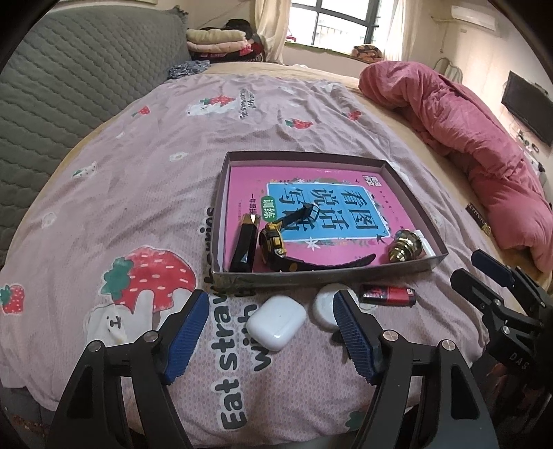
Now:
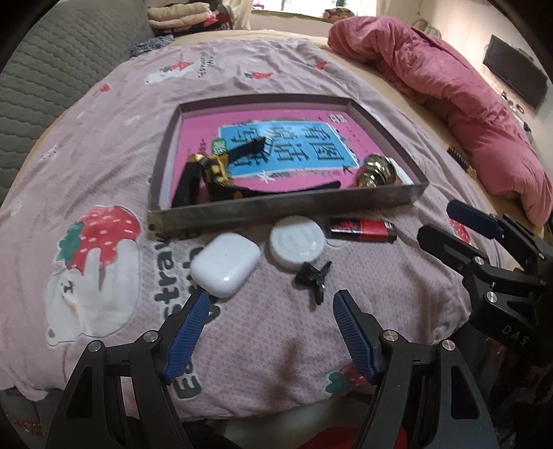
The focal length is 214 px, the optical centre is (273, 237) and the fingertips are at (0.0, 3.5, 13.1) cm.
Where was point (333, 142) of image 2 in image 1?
[369, 209]
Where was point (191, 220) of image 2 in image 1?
[250, 282]
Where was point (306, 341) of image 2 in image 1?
[337, 387]
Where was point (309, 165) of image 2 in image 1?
[349, 234]
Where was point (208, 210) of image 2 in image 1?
[267, 277]
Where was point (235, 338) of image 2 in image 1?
[282, 383]
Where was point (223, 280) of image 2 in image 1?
[275, 337]
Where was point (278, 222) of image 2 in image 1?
[322, 289]
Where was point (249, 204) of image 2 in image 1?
[303, 275]
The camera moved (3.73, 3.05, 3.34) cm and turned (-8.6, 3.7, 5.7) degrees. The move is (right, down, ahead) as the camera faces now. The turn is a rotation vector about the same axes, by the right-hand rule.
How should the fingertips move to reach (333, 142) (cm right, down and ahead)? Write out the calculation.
Same point in image 1: (369, 209)
Lens distortion: too large to triangulate
Depth by eye ≈ 27.2 cm
Right of the camera ≈ 8.6 cm
Down from the camera ≈ -13.3 cm
From the fingertips = (right, down, depth) - fingertips = (8.6, -13.3, 27.2) - (0.0, 3.5, 13.1) = (8.6, -16.8, 14.1) cm
Between the fingers? no
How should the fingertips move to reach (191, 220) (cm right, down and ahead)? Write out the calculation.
Same point in image 1: (250, 282)
Lens distortion: too large to triangulate
Depth by eye ≈ 17.4 cm
Right of the camera ≈ -7.0 cm
Down from the camera ≈ -1.4 cm
From the fingertips = (right, down, depth) - fingertips = (-7.0, -1.4, 17.4) - (0.0, 3.5, 13.1) = (-7.0, -4.9, 4.3) cm
Between the fingers? no
